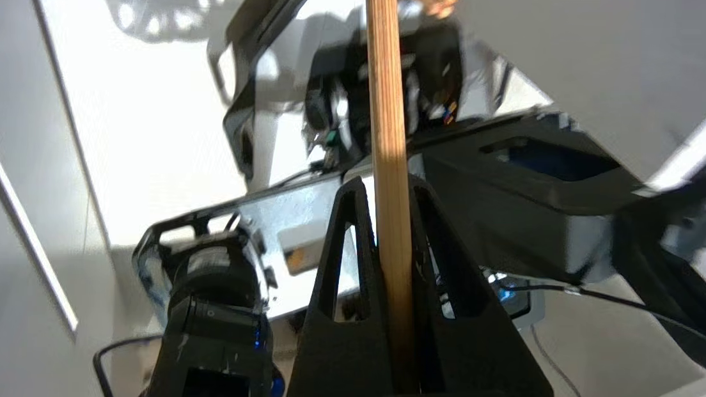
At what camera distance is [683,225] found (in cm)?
26.4

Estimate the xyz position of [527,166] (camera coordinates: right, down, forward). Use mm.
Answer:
(188, -35, 448)

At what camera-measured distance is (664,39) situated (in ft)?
0.539

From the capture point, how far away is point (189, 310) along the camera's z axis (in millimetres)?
324

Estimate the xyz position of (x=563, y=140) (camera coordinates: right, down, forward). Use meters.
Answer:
(0.212, -0.059, 0.419)

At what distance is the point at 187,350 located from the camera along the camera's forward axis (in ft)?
1.011

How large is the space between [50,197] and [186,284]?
0.384 metres

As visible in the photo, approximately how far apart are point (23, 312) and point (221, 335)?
287 millimetres

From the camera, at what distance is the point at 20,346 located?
1.408 feet

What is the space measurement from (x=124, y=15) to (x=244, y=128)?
1.052 ft

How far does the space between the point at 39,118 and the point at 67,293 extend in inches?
10.24

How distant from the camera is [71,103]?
2.746 feet

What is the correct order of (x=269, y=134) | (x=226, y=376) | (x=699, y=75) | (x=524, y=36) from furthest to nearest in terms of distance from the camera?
(x=269, y=134)
(x=226, y=376)
(x=524, y=36)
(x=699, y=75)

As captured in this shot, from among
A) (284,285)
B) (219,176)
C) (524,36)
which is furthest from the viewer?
(219,176)

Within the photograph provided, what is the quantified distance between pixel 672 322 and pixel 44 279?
0.654 metres

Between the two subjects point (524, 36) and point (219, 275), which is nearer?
point (524, 36)

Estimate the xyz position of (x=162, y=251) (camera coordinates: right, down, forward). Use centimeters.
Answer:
(-19.8, 5.5, 42.9)

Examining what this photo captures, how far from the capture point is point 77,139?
87.3 centimetres

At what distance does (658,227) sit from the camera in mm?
266

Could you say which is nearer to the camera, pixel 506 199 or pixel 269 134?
pixel 506 199

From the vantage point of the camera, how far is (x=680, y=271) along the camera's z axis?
0.256 m

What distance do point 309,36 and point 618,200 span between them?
512mm

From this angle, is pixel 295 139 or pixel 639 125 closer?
pixel 639 125
